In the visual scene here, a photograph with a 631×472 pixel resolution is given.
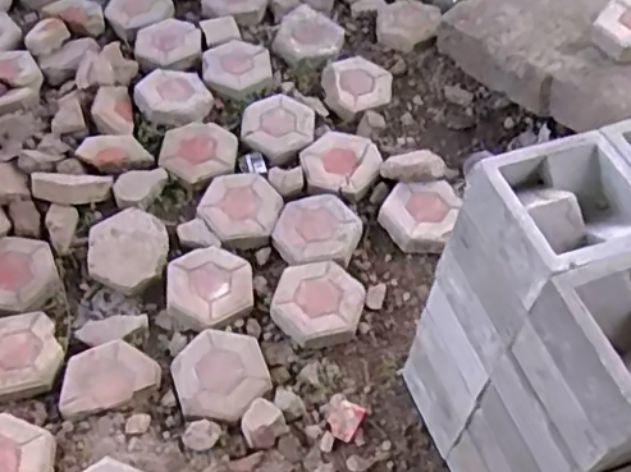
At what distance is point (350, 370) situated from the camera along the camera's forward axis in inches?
62.06

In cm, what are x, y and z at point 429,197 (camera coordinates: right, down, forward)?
(27.7, -9.4, 179.6)

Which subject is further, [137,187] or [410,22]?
[410,22]

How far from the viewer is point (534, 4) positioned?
1.98m

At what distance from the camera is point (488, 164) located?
1.02 metres

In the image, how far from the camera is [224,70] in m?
2.00

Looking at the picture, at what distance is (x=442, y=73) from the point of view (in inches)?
81.73

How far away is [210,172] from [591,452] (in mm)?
1160

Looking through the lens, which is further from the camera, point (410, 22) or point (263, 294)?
point (410, 22)

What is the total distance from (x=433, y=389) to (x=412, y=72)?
1029 millimetres

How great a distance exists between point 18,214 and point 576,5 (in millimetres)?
1496

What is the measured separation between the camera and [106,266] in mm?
1646

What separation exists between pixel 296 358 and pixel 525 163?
2.431ft

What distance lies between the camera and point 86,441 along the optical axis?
1.43 metres

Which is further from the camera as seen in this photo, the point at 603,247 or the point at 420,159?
the point at 420,159

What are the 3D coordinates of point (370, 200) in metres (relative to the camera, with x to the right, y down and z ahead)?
(0.136, -0.090, 1.821)

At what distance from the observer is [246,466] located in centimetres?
143.7

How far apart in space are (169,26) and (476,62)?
87.9 centimetres

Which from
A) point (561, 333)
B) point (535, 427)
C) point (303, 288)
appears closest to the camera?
point (561, 333)

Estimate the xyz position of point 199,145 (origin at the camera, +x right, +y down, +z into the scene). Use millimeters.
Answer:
(-303, -236, 1850)

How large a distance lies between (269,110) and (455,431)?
98.1 centimetres

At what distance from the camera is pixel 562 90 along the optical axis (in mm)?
1816

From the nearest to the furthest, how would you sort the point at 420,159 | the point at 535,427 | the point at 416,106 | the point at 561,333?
the point at 561,333 < the point at 535,427 < the point at 420,159 < the point at 416,106
